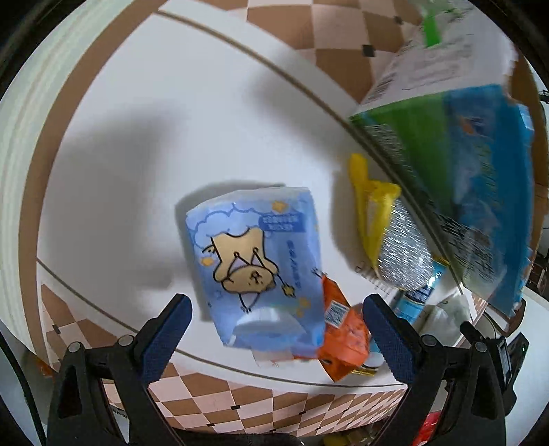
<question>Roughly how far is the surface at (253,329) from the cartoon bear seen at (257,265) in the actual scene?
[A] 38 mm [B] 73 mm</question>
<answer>A</answer>
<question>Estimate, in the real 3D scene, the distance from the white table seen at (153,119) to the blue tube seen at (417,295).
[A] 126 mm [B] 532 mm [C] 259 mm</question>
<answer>C</answer>
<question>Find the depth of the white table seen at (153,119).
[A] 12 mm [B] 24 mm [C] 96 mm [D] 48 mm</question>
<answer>C</answer>
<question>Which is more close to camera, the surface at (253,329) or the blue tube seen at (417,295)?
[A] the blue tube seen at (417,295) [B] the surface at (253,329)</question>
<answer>B</answer>
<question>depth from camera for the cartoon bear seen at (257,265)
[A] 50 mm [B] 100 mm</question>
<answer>B</answer>
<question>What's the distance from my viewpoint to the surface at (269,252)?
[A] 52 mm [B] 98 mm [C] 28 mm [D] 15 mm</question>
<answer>B</answer>
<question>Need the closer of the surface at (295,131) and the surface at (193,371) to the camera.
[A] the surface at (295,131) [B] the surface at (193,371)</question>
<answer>A</answer>
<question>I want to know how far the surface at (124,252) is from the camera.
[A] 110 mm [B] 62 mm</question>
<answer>A</answer>
